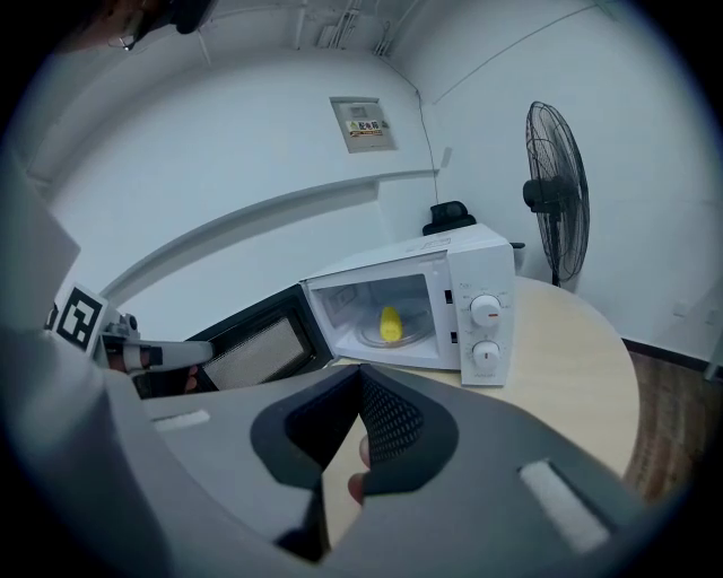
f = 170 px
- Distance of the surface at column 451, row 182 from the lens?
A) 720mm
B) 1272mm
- B)
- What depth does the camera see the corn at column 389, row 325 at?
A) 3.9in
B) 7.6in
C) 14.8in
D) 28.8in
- C)
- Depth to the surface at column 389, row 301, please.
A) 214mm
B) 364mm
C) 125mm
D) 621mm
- D)
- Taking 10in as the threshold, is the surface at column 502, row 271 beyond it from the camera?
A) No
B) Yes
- A)
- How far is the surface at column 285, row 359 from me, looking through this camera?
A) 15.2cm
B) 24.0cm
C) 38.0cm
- C)
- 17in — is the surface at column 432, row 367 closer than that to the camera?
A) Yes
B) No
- A)
